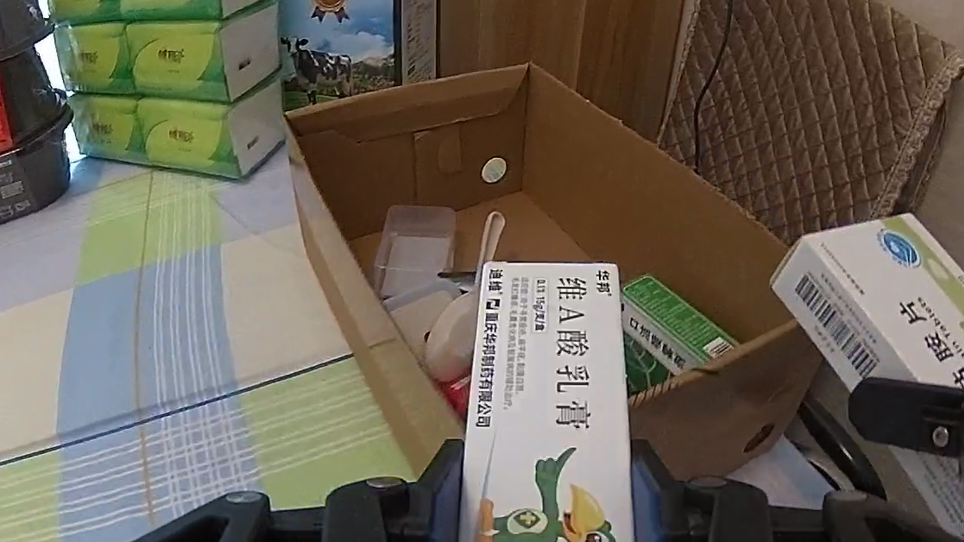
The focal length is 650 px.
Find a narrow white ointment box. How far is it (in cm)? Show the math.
Position in the image: (550, 423)
Edge pixels: (463, 445), (630, 445)
Apparent span = 630 − 463 = 167 px
Physical span ≈ 3.7 cm
Distance from the camera = focal length × physical span ÷ apparent span = 650 × 3.7 ÷ 167 = 14.4 cm
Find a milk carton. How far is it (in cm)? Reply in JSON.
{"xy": [360, 17], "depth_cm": 56.5}
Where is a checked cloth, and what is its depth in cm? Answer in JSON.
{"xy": [88, 311], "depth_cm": 42.6}
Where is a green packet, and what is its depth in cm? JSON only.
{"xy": [671, 332], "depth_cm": 38.5}
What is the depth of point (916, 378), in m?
0.16
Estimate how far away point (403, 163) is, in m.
0.50
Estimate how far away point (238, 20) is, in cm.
49.1
